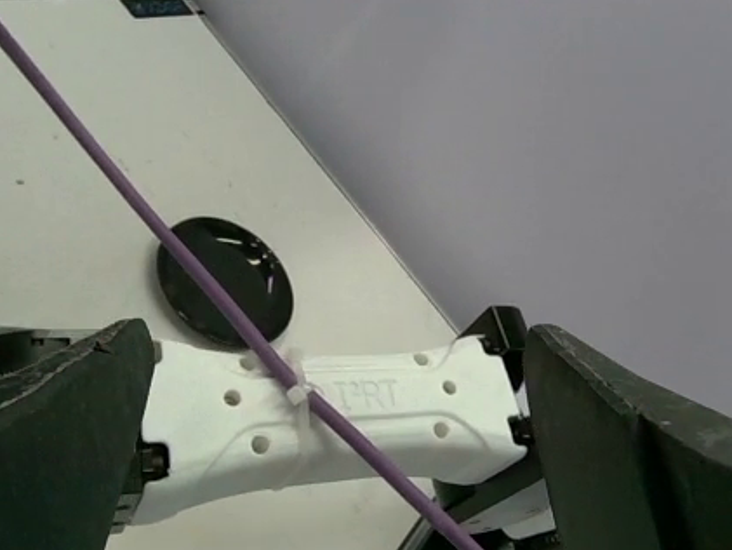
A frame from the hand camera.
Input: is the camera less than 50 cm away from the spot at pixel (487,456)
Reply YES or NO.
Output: YES
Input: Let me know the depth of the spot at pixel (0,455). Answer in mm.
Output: 91 mm
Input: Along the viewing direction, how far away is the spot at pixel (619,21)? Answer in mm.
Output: 727 mm
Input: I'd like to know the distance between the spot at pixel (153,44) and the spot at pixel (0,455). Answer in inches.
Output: 32.7 in
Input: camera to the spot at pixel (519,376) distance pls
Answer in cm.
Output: 36.9 cm
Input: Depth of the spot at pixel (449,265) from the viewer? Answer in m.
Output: 0.935 m
